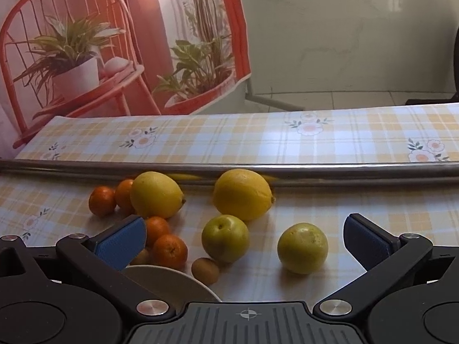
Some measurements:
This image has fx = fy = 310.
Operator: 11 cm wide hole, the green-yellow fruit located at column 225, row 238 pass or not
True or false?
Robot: True
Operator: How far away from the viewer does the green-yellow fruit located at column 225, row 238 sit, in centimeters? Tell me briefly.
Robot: Its depth is about 27.6 cm.
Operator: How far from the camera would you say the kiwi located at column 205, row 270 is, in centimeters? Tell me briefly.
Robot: I'd estimate 27.0 cm.
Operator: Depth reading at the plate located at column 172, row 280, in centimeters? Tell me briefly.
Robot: The depth is 26.2 cm.
